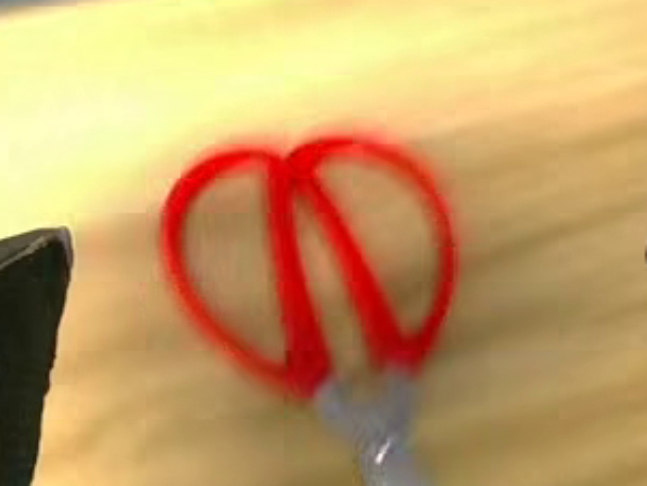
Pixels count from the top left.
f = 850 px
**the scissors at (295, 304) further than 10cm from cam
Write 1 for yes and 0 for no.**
1

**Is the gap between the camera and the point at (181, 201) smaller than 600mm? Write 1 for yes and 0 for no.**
1

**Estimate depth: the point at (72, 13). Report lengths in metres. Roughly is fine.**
0.31m

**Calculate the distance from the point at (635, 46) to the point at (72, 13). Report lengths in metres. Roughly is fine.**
0.21m

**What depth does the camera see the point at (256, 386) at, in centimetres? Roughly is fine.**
23cm

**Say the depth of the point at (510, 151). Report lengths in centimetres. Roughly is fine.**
29cm

